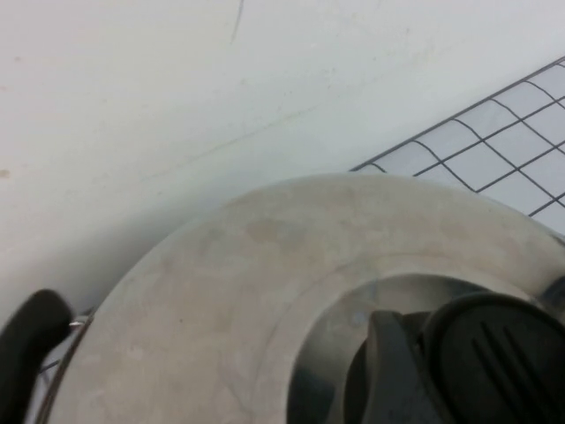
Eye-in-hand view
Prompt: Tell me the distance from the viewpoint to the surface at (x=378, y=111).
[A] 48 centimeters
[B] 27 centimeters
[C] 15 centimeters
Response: [A]

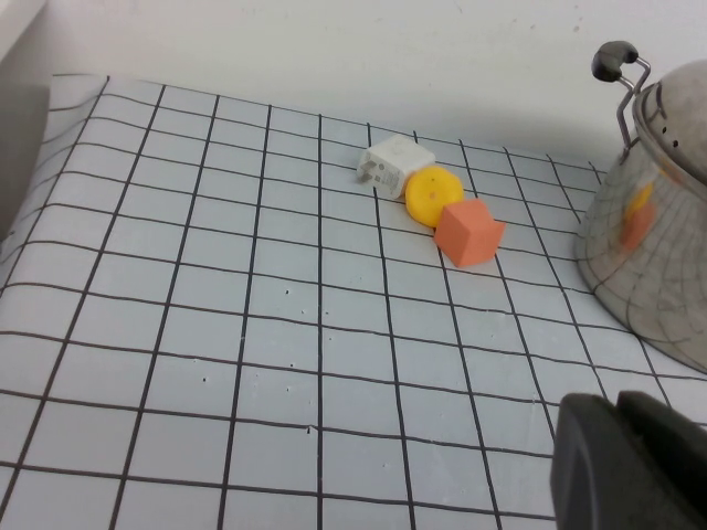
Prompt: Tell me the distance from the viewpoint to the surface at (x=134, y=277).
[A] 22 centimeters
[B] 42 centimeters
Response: [B]

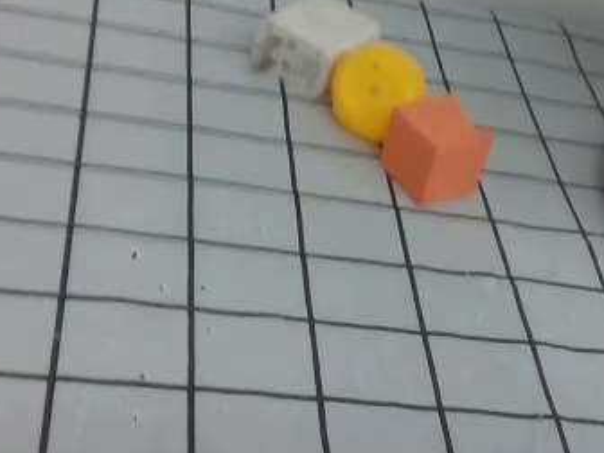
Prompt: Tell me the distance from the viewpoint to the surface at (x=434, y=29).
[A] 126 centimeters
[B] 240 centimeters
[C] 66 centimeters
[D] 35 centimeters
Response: [C]

